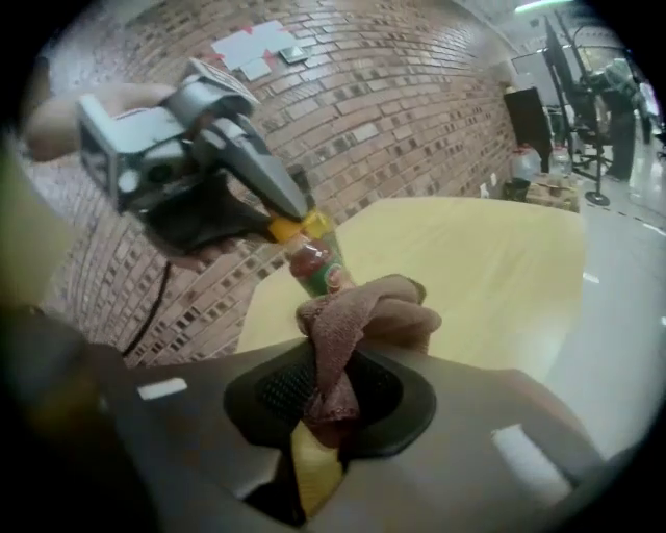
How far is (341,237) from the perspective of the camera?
479mm

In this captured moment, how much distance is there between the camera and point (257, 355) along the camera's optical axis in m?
0.068

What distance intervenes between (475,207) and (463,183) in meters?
0.809

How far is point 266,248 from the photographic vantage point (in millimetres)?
551

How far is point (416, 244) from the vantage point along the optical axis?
254 millimetres

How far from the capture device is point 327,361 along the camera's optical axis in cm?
8.1

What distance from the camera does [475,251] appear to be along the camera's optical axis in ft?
0.555

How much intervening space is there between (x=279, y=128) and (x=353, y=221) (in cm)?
41.8

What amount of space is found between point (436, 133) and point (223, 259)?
1.141 meters

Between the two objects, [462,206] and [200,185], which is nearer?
[200,185]

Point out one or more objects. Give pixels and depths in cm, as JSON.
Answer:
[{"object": "small bottle", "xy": [317, 261], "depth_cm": 15.4}, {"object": "brown cloth", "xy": [359, 313], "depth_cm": 8.3}]

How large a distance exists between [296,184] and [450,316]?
19.5cm

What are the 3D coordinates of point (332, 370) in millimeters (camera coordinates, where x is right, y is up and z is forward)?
(0, -63, 80)

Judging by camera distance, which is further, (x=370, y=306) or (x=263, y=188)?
(x=263, y=188)

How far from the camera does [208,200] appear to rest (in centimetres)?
11.5

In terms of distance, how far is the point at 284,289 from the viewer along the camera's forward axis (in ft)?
1.325

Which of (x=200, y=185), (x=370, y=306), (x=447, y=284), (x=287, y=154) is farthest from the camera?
(x=287, y=154)

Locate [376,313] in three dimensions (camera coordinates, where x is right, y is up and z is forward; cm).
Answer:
(2.5, -3.1, 8.7)
